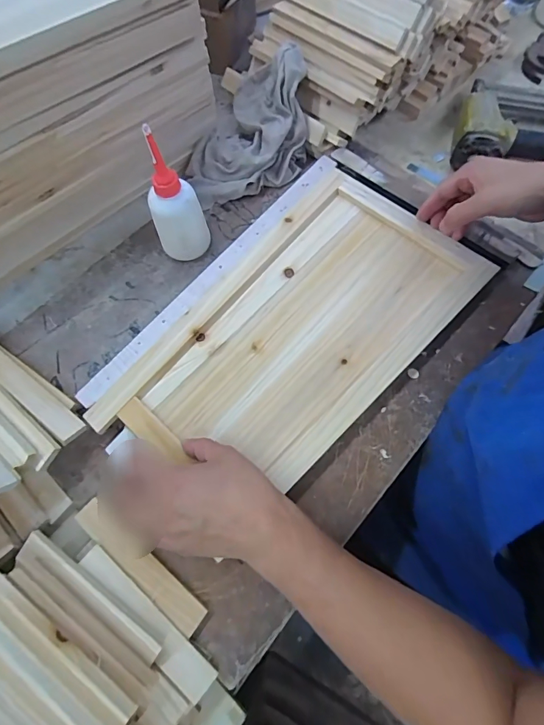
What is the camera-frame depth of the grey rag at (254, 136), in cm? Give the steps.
Edge pixels: (305, 67), (200, 203)
Real span across the line of sight ~ 24.1 cm
Apparent span = sqrt((305 - 200)**2 + (203 - 67)**2) = 172 px
Focal length ~ 400 px
Depth = focal length * real span / apparent span = 400 * 24.1 / 172 = 56.0 cm
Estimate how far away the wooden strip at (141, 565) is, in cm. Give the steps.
Edge pixels: (82, 509), (198, 625)
Real span across the line of sight ~ 15.7 cm
Apparent span = sqrt((198 - 82)**2 + (625 - 509)**2) = 164 px
Depth = focal length * real span / apparent span = 400 * 15.7 / 164 = 38.3 cm
